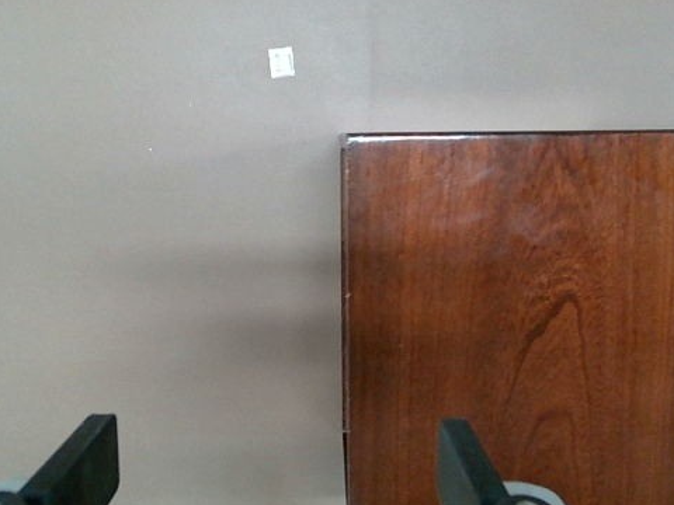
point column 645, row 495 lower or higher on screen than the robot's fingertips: lower
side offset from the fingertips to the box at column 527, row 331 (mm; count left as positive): -163
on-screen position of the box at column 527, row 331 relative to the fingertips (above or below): above
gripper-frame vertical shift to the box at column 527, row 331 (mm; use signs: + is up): -34
